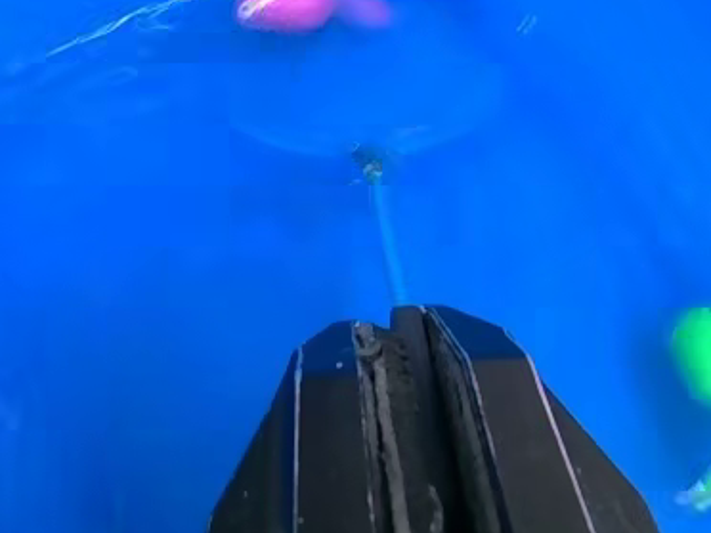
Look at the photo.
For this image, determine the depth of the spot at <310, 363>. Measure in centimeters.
7.5 cm

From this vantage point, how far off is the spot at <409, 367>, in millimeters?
79 mm

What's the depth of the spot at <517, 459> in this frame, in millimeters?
63 mm

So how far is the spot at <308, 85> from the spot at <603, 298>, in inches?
3.2 in

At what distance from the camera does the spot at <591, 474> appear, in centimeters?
6.3 cm

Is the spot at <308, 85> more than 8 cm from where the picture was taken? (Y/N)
Y

